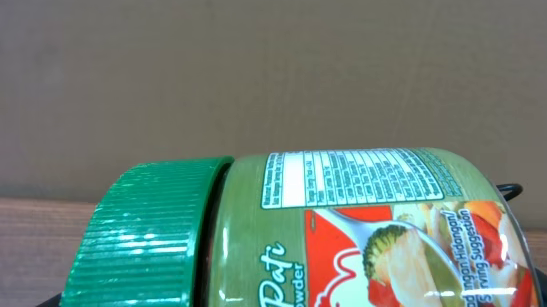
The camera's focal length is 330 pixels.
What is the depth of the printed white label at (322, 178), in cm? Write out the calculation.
True size ≈ 3.9 cm
Edges: (264, 181), (432, 174)
Size in pixels = √((432 - 264)² + (181 - 174)²) = 168 px
Distance = focal length × true size / size in pixels = 330 × 3.9 / 168 = 7.7 cm
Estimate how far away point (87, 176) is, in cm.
26.5
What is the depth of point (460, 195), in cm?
7.0
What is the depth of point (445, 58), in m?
0.212
